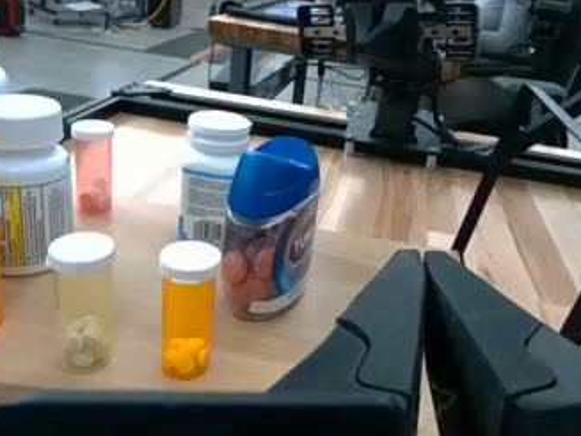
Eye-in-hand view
In a horizontally flipped copy of this photo, which side would the small orange bottle @ (191, 257) be on compared with the smaller white bottle @ (16, 157), right or left?
Answer: Left.
If this image were shown on a transparent display and viewed from its back, is the smaller white bottle @ (16, 157) to the left or right of the small orange bottle @ (191, 257)?
Answer: Right.
